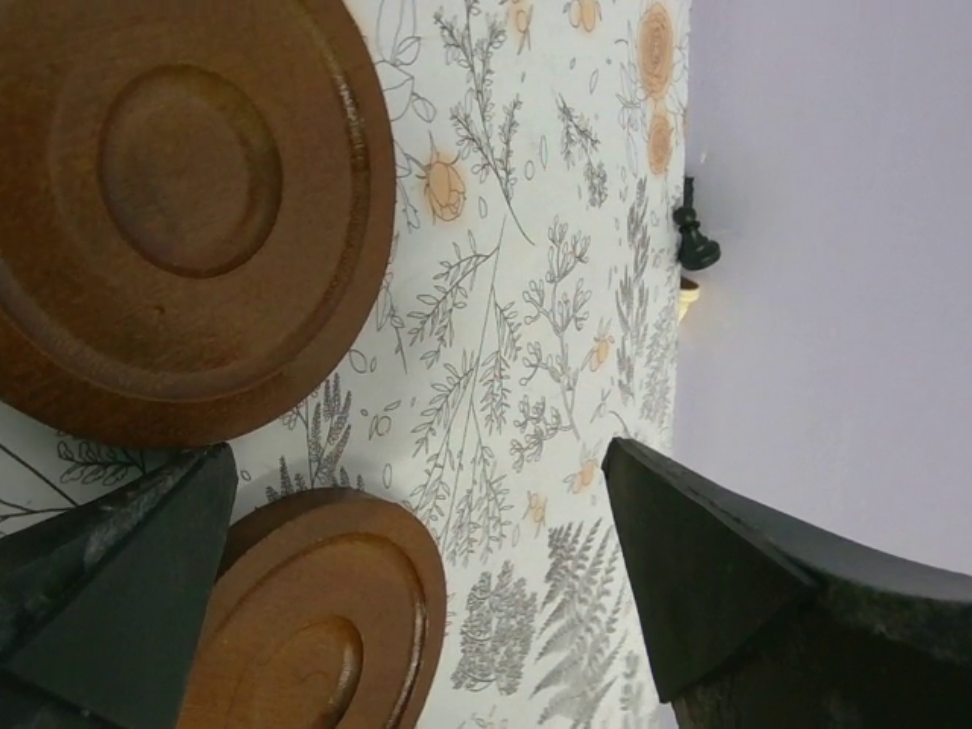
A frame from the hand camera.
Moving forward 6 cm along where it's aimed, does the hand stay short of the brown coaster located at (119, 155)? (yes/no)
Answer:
no
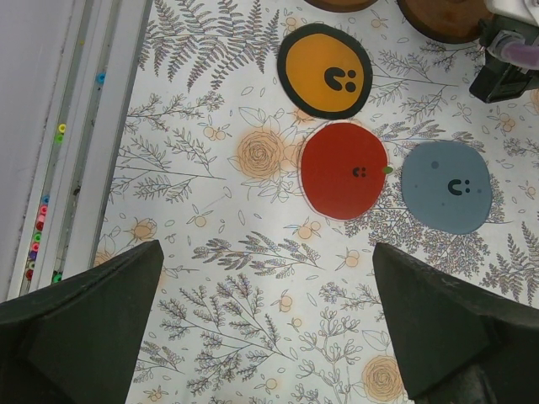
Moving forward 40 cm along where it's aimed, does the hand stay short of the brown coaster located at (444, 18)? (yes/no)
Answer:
no
